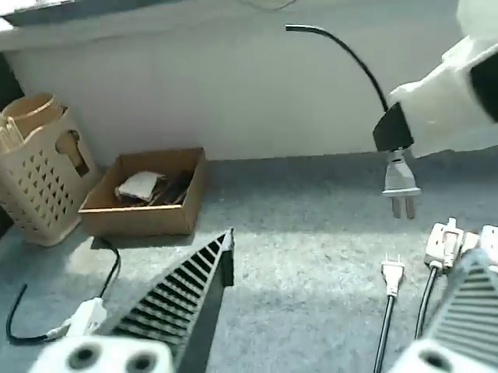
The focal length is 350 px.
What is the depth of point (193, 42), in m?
0.499
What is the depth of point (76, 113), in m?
0.595
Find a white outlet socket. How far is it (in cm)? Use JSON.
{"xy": [445, 243], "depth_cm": 36.9}
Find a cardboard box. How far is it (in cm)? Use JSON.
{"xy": [149, 195], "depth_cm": 52.4}
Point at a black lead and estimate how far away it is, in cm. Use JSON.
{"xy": [117, 269], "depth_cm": 44.6}
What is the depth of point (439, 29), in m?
0.453
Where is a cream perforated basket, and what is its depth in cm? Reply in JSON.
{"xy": [39, 179], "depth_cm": 47.6}
